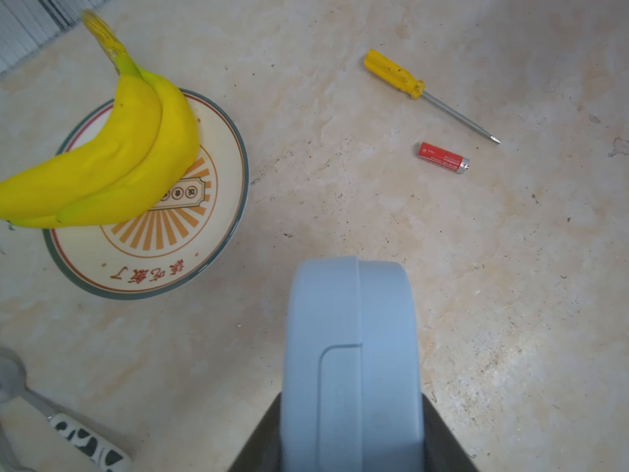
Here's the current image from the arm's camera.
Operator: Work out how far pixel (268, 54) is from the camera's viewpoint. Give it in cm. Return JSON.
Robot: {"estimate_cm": 31.1}
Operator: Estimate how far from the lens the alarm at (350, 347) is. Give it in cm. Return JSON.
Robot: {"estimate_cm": 6.8}
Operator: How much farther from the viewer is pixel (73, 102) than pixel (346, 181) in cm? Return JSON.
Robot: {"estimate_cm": 6.7}
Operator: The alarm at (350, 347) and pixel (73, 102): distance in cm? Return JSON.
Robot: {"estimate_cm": 40.8}
